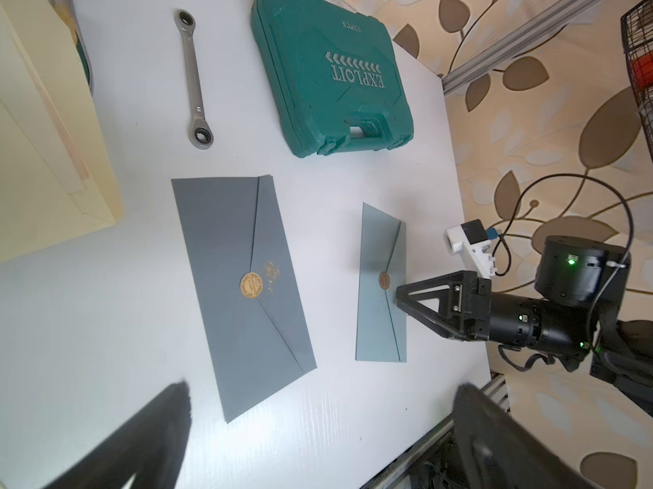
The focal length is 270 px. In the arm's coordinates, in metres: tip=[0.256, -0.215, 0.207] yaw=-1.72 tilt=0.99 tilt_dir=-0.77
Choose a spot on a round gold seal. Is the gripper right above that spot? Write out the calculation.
Round gold seal: at (251, 284)
Where the gripper would land: (173, 356)
Offset right in the image ≈ 0.066 m
Offset up in the image ≈ 0.063 m
Image right, in the arm's axes = (cos(yaw), sin(yaw)) = (cos(-1.72), sin(-1.72)) = (-0.149, -0.989)
Image up, in the arm's axes = (-sin(yaw), cos(yaw)) = (0.989, -0.149)
Move = offset right × image right + offset up × image up = 0.066 × (-0.149, -0.989) + 0.063 × (0.989, -0.149) = (0.052, -0.075) m
New position = tip + move = (0.256, -0.215) + (0.052, -0.075) = (0.308, -0.290) m
Distance to move = √(0.052² + (-0.075)²) = 0.091 m
Lined up (within 0.02 m)? 0.091 ≥ 0.02, so no
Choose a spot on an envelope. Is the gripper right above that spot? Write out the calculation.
Envelope: at (229, 211)
Where the gripper would land: (173, 356)
Offset right in the image ≈ 0.036 m
Offset up in the image ≈ 0.133 m
Image right, in the arm's axes = (cos(yaw), sin(yaw)) = (cos(-1.72), sin(-1.72)) = (-0.149, -0.989)
Image up, in the arm's axes = (-sin(yaw), cos(yaw)) = (0.989, -0.149)
Move = offset right × image right + offset up × image up = 0.036 × (-0.149, -0.989) + 0.133 × (0.989, -0.149) = (0.126, -0.055) m
New position = tip + move = (0.256, -0.215) + (0.126, -0.055) = (0.382, -0.270) m
Distance to move = √(0.126² + (-0.055)²) = 0.137 m
Lined up (within 0.02 m)? 0.137 ≥ 0.02, so no
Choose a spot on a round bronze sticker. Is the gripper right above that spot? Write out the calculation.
Round bronze sticker: at (385, 280)
Where the gripper would land: (173, 356)
Offset right in the image ≈ 0.288 m
Offset up in the image ≈ 0.087 m
Image right, in the arm's axes = (cos(yaw), sin(yaw)) = (cos(-1.72), sin(-1.72)) = (-0.149, -0.989)
Image up, in the arm's axes = (-sin(yaw), cos(yaw)) = (0.989, -0.149)
Move = offset right × image right + offset up × image up = 0.288 × (-0.149, -0.989) + 0.087 × (0.989, -0.149) = (0.043, -0.298) m
New position = tip + move = (0.256, -0.215) + (0.043, -0.298) = (0.299, -0.513) m
Distance to move = √(0.043² + (-0.298)²) = 0.301 m
Lined up (within 0.02 m)? 0.301 ≥ 0.02, so no
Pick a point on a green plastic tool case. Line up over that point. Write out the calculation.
Green plastic tool case: at (327, 53)
Where the gripper would land: (173, 356)
Offset right in the image ≈ 0.117 m
Offset up in the image ≈ 0.337 m
Image right, in the arm's axes = (cos(yaw), sin(yaw)) = (cos(-1.72), sin(-1.72)) = (-0.149, -0.989)
Image up, in the arm's axes = (-sin(yaw), cos(yaw)) = (0.989, -0.149)
Move = offset right × image right + offset up × image up = 0.117 × (-0.149, -0.989) + 0.337 × (0.989, -0.149) = (0.316, -0.166) m
New position = tip + move = (0.256, -0.215) + (0.316, -0.166) = (0.572, -0.381) m
Distance to move = √(0.316² + (-0.166)²) = 0.357 m
Lined up to begin with (within 0.02 m)? 0.357 ≥ 0.02, so no
